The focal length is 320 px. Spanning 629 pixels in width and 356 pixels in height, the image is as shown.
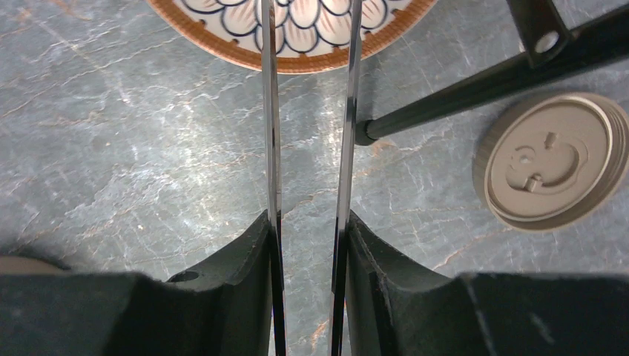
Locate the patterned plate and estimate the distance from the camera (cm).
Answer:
(311, 60), 19.6 cm

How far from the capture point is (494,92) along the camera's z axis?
0.12 metres

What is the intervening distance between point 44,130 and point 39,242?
4.05 inches

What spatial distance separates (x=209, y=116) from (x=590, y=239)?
14.25 inches

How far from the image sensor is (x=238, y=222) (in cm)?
27.5

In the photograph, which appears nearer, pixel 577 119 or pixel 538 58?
pixel 538 58

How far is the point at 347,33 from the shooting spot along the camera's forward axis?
20.0cm

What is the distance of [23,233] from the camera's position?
0.27 meters

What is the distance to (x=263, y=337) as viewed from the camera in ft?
0.36

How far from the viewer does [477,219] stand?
0.29m

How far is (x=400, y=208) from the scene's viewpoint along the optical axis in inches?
10.93

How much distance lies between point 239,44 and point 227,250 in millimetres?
145

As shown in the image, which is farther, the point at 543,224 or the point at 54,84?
the point at 543,224

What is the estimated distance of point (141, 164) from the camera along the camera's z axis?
0.25 metres

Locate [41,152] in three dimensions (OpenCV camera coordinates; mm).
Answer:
(-208, -20, 244)

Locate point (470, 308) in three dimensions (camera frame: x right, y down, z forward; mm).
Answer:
(19, 15, 37)

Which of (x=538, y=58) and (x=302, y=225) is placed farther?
(x=302, y=225)

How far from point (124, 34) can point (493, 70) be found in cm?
22.6
